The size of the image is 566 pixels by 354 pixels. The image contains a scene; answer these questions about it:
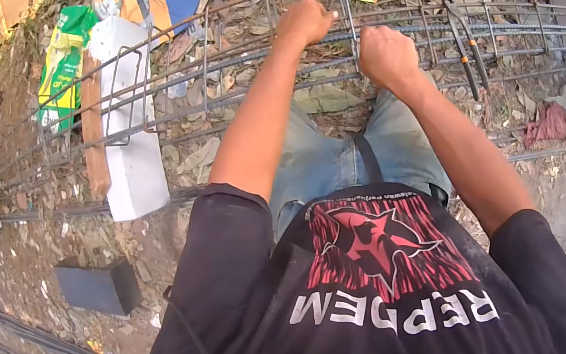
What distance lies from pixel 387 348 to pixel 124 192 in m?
0.751

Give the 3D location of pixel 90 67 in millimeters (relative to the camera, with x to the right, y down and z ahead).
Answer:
(-536, -283, 626)

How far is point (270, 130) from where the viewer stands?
0.369m

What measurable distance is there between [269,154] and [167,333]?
0.238m

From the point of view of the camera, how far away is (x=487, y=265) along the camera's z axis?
0.207m

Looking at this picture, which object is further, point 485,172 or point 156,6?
point 156,6

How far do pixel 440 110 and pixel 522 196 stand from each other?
0.157 m

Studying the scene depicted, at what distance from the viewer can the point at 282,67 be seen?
1.275 feet

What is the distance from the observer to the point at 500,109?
2.192ft

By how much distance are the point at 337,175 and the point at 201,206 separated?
0.304 meters

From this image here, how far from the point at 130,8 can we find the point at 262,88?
2.618 ft

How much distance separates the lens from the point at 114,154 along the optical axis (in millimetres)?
695

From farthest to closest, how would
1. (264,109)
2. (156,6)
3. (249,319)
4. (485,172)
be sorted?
(156,6) > (264,109) > (485,172) > (249,319)

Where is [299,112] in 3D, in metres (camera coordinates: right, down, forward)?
(0.037, -0.152, 0.681)

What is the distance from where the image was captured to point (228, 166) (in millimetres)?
346

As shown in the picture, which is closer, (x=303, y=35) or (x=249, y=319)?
(x=249, y=319)

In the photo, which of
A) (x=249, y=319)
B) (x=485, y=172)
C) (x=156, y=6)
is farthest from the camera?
(x=156, y=6)

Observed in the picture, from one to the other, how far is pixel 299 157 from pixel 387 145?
0.172 metres

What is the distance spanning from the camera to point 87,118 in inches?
25.21

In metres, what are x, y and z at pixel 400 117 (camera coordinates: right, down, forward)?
(0.244, -0.127, 0.573)

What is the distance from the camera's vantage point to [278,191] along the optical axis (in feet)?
1.899

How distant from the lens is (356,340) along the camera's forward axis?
7.00 inches
